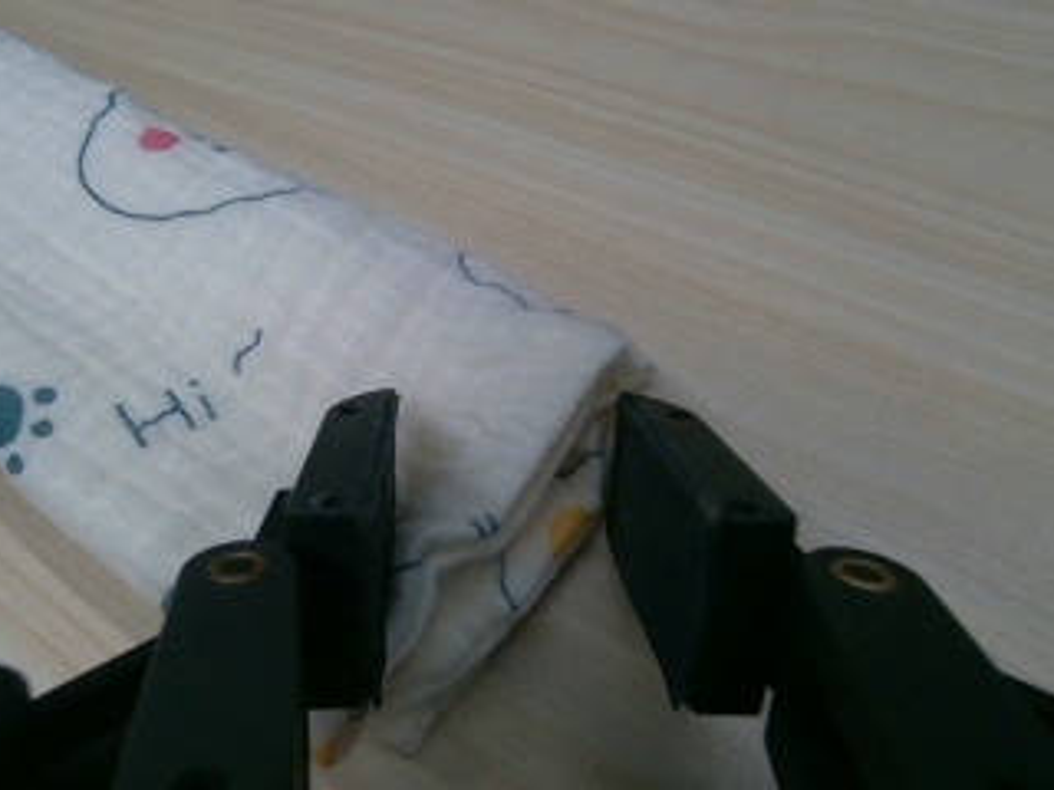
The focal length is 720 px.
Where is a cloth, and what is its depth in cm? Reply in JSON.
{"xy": [130, 297], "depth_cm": 10.9}
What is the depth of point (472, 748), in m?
0.097
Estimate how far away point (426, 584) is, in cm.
8.4
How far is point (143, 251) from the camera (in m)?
0.112
